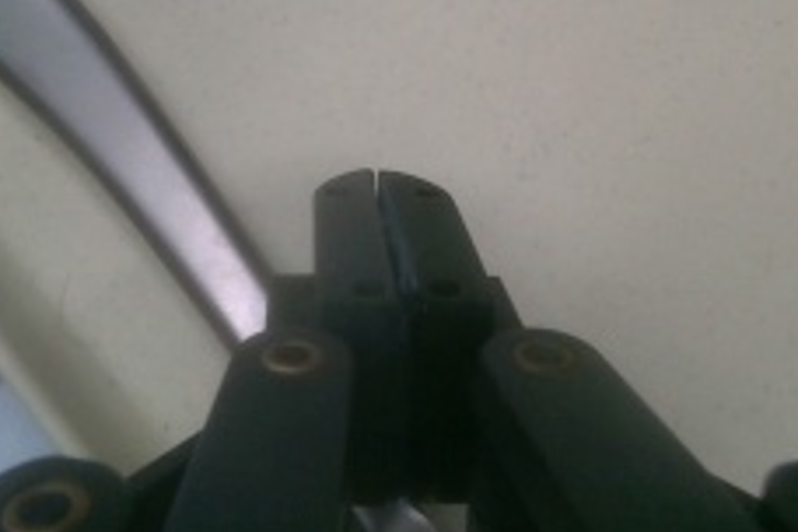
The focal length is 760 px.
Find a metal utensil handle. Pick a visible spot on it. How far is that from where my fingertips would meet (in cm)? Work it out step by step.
Where the fingertips would meet: pixel (370, 232), depth ≈ 11.2 cm
Metal utensil handle: pixel (26, 26), depth ≈ 12.1 cm
Ahead = object depth - fingertip depth = 12.1 - 11.2 = 0.9 cm
Right of the fingertips ≈ -5.4 cm
Down from the fingertips ≈ -3.2 cm
Distance = √(ahead² + right² + down²) = √(0.9² + (-5.4)² + (-3.2)²) = 6.3 cm
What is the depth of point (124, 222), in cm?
11.5
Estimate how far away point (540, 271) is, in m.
0.112
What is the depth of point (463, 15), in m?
0.123
